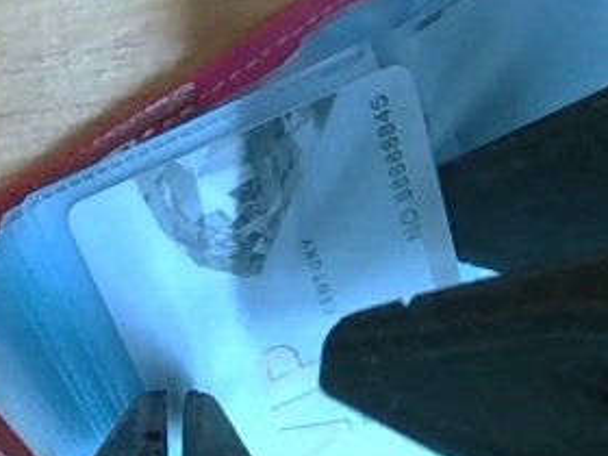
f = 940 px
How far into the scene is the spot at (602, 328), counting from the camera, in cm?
The camera is 10.3 cm from the spot at (602, 328).
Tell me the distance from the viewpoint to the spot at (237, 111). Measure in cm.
13.8 cm, roughly.
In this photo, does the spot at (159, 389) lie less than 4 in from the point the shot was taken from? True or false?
false
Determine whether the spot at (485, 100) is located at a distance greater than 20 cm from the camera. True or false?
false
